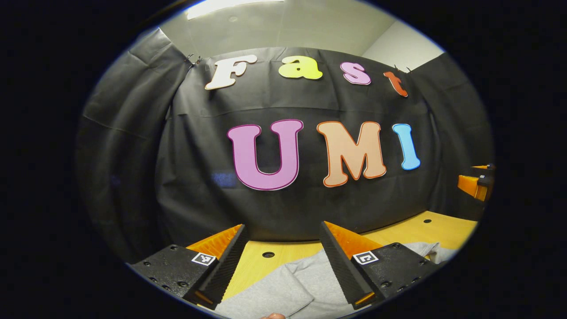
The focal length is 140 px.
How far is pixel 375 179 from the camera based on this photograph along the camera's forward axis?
1.758 ft

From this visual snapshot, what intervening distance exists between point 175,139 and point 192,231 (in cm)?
51.2

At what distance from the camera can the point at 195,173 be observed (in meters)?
0.562

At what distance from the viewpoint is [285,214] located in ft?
1.876

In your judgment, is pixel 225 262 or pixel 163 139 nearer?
pixel 225 262

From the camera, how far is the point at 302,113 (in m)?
0.606

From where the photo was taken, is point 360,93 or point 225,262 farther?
point 360,93

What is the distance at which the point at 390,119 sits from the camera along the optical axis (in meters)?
0.558

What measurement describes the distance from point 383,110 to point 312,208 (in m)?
0.675

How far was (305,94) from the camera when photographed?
0.619m

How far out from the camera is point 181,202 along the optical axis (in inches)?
20.12

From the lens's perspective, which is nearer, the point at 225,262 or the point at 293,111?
the point at 225,262

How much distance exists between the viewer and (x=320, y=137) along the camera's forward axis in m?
0.589

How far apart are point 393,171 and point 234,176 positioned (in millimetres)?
731

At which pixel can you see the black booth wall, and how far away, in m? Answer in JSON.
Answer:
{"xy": [199, 177], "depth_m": 0.567}

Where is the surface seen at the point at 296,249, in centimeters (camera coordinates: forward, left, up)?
(50.9, -5.7, -43.5)

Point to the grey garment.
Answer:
[283,288]

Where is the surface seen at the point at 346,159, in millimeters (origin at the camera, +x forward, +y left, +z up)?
(561, -268, 9)

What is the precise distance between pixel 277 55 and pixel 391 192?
1103 millimetres
